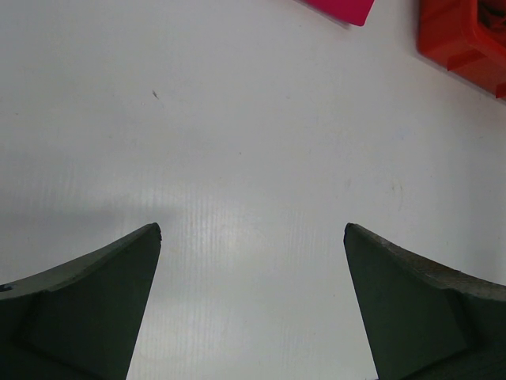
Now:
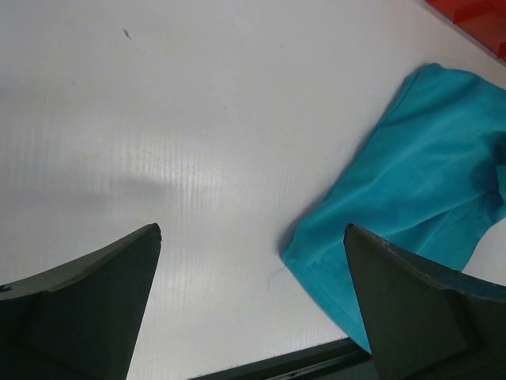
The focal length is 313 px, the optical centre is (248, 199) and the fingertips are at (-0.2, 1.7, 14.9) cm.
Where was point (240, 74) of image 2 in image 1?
[253, 123]
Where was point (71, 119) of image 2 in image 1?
[106, 167]
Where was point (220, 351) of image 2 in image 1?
out of view
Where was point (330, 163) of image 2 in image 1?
[339, 201]
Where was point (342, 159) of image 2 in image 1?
[351, 197]
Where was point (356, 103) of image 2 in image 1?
[360, 145]
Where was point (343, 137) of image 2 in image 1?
[350, 176]
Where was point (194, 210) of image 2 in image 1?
[213, 247]
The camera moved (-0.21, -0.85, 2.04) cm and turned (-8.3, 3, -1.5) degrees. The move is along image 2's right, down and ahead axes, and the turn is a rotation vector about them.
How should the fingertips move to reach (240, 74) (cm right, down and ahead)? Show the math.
Same point in image 1: (253, 123)
Lens distortion: small
Without the rotation = (253, 123) rotated by (8.3, -3, 1.5) degrees = (239, 73)
Disparity in x = 239 - 240 = -1 px, too small to triangulate
Estimated depth ≈ 26.8 cm
Right of the camera = (x - centre x) × depth / focal length = (240 - 248) × 26.8 / 313 = -0.7 cm
Down from the camera = (y - centre y) × depth / focal length = (74 - 199) × 26.8 / 313 = -10.7 cm
Offset = (right, down, depth) - fingertips = (-0.7, -10.7, 26.8) - (-0.2, 1.7, 14.9) = (-0.5, -12.4, 11.9) cm
Between the fingers? no
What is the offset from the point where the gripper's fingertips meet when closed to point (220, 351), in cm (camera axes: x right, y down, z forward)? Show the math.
Same point in image 1: out of view, so can't triangulate
Estimated depth ≈ 29.1 cm
Right of the camera = (x - centre x) × depth / focal length = (220 - 248) × 29.1 / 313 = -2.6 cm
Down from the camera = (y - centre y) × depth / focal length = (351 - 199) × 29.1 / 313 = 14.1 cm
Offset = (right, down, depth) - fingertips = (-2.6, 14.1, 29.1) - (-0.2, 1.7, 14.9) = (-2.4, 12.4, 14.2) cm
Between the fingers? no
